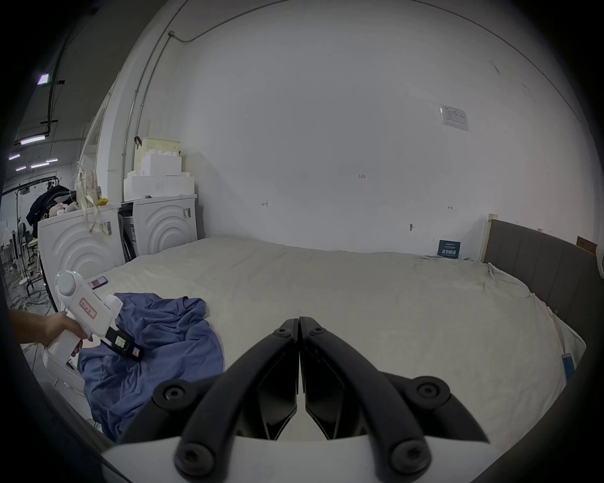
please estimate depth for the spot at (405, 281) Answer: Approximately 63.8 centimetres.
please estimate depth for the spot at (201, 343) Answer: Approximately 31.8 centimetres.
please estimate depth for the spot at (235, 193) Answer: Approximately 127.0 centimetres.
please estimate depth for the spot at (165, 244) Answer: Approximately 100.9 centimetres.
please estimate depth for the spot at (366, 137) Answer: Approximately 93.0 centimetres.
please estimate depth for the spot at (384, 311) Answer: Approximately 46.3 centimetres.
